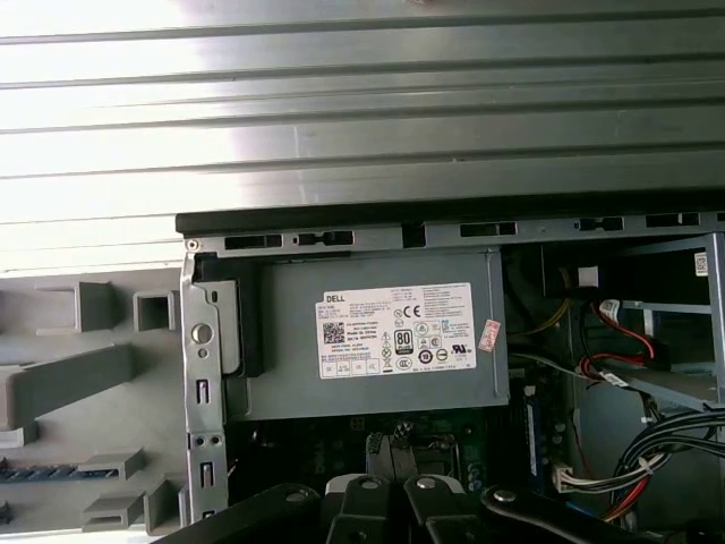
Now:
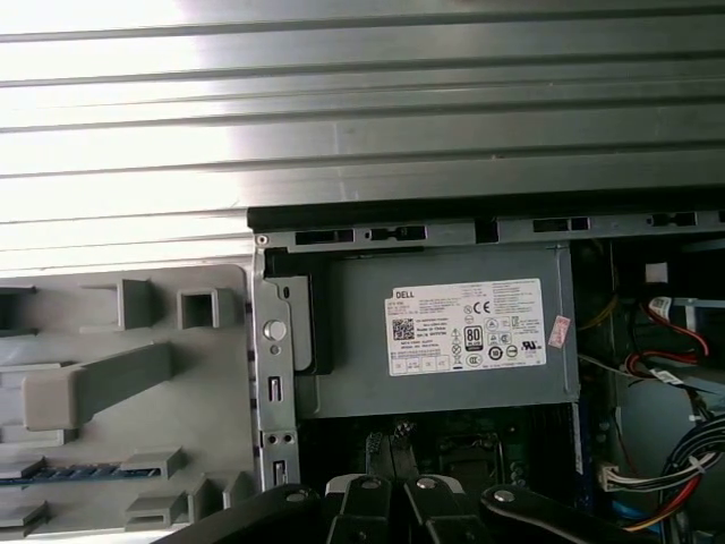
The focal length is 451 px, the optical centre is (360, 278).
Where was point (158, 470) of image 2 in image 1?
[115, 471]
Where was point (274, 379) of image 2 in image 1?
[202, 381]
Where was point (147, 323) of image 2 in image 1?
[108, 325]
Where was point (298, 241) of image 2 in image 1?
[227, 246]
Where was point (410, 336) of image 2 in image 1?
[341, 339]
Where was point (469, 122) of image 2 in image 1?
[429, 126]
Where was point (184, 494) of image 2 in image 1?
[142, 495]
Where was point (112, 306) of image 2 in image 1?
[71, 308]
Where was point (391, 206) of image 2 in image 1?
[318, 212]
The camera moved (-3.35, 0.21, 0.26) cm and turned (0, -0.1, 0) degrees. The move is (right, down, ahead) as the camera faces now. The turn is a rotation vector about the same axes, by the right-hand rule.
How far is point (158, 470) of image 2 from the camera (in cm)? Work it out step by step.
Same point in image 1: (115, 471)
Lens distortion: small
Corrected for the turn = (115, 471) rotated by (0, 0.1, 0) degrees = (116, 471)
Parallax in x = 116 - 158 = -42 px
Pixels from centre = 116 - 360 = -244 px
Depth = (focal length * move right - pixels from centre * move ahead) / parallax = (451 * (-3.35) - (-244) * 0.26) / (-42) = (-1510.85 - (-63.44)) / (-42) = -1447.41 / (-42) = 34.5 cm
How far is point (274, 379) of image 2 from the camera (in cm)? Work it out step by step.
Same point in image 1: (202, 381)
Lens distortion: small
Corrected for the turn = (202, 381) rotated by (0, 0.1, 0) degrees = (203, 381)
Parallax in x = 203 - 274 = -71 px
Pixels from centre = 203 - 360 = -157 px
Depth = (focal length * move right - pixels from centre * move ahead) / parallax = (451 * (-3.35) - (-157) * 0.26) / (-71) = (-1510.85 - (-40.82)) / (-71) = -1470.03 / (-71) = 20.7 cm
